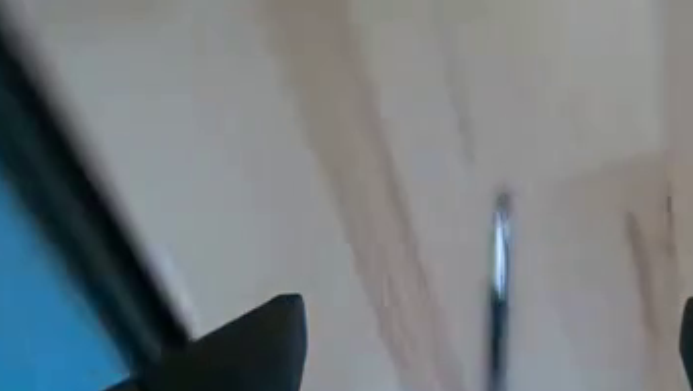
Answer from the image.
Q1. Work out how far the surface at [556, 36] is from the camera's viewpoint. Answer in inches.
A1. 7.8 inches

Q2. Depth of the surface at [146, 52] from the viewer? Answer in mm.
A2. 213 millimetres

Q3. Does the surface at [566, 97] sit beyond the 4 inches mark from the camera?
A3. yes

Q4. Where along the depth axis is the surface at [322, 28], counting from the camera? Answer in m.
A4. 0.204 metres

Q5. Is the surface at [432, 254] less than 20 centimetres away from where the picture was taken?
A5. no

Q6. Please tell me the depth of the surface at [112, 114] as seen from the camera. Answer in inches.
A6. 8.8 inches

